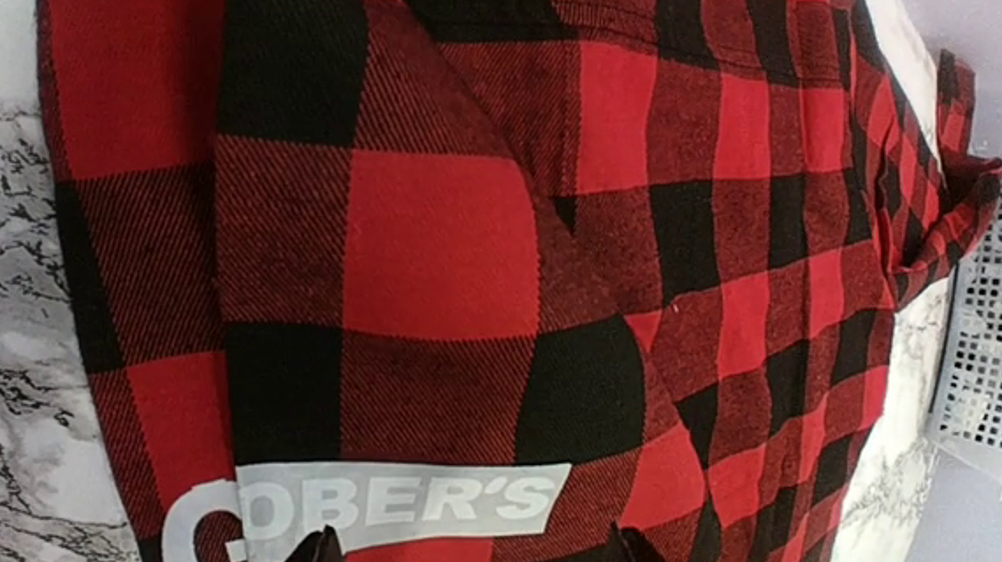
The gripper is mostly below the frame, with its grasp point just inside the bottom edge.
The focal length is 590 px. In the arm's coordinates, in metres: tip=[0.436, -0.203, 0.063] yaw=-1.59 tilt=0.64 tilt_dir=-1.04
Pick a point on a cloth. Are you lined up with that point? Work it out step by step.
Cloth: pixel (494, 165)
Where the gripper would land if it went straight down: (386, 480)
Error right in the image ≈ 0.016 m
Error up in the image ≈ 0.066 m
Image right, in the arm's axes = (cos(yaw), sin(yaw)) = (cos(-1.59), sin(-1.59)) = (-0.019, -1.000)
Image up, in the arm's axes = (-sin(yaw), cos(yaw)) = (1.000, -0.019)
Move = error right × image right + error up × image up = 0.016 × (-0.019, -1.000) + 0.066 × (1.000, -0.019) = (0.066, -0.017) m
Target = tip + move = (0.436, -0.203) + (0.066, -0.017) = (0.502, -0.220) m
Length of the move = √(0.066² + (-0.017)²) = 0.068 m
Lined up (within 0.02 m)? 0.068 ≥ 0.02, so no
